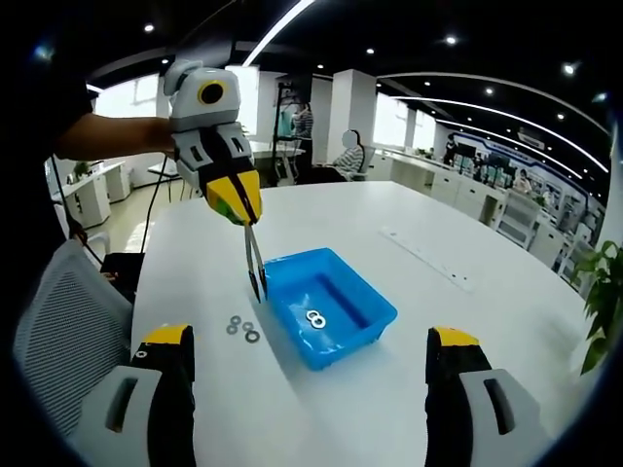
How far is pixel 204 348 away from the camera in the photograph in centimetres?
20.6

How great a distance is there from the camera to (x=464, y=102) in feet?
9.945

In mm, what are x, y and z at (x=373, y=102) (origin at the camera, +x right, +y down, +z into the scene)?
(1332, -2991, 3696)

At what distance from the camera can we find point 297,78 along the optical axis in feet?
4.786

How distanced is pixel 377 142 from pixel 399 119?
1.179 metres

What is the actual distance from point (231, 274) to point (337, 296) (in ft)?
0.607

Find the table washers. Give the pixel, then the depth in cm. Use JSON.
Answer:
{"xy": [247, 326], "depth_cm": 25.0}

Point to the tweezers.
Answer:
[255, 257]

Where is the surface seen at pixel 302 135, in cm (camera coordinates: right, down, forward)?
(-10.8, -102.1, 187.7)

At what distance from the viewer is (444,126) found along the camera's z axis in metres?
5.047

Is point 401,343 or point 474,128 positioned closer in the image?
point 401,343

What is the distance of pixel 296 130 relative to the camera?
5.826 ft

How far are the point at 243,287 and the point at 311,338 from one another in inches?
5.50

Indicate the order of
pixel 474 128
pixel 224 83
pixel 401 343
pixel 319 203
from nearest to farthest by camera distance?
pixel 224 83 → pixel 401 343 → pixel 319 203 → pixel 474 128

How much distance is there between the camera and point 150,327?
0.207 metres

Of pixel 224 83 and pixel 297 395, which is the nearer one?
pixel 224 83

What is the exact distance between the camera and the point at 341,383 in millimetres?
189

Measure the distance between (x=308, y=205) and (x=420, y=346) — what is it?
52.0 cm

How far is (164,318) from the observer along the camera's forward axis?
22.9cm
